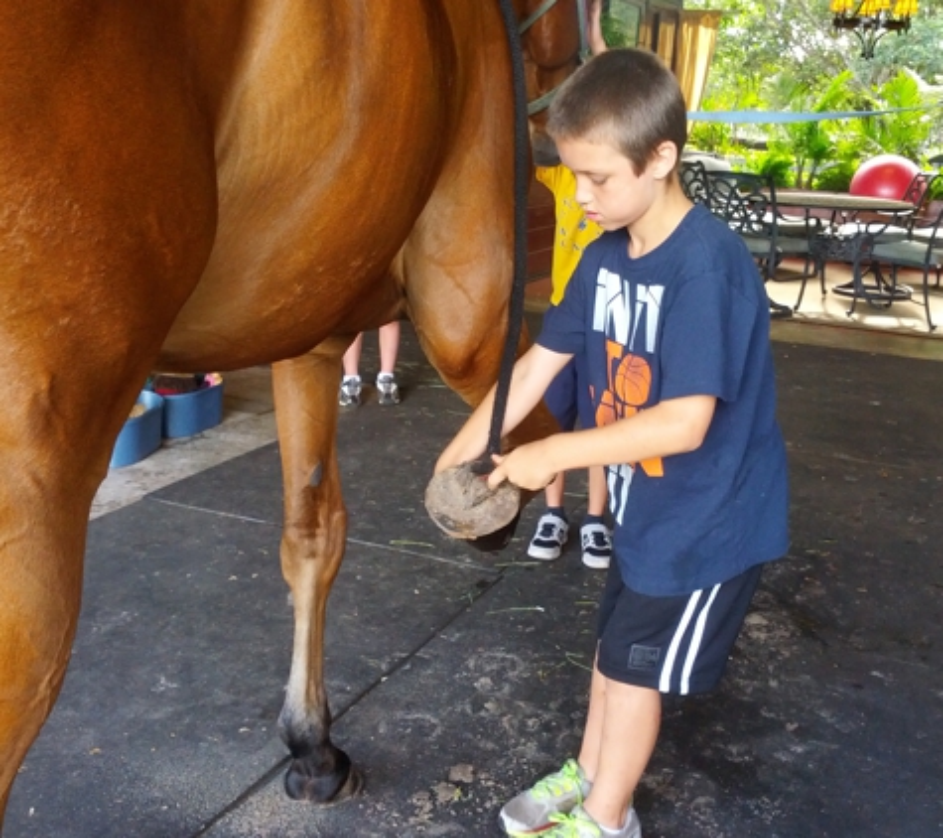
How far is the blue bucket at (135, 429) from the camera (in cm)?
385.9
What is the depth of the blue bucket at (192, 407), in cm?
418.4
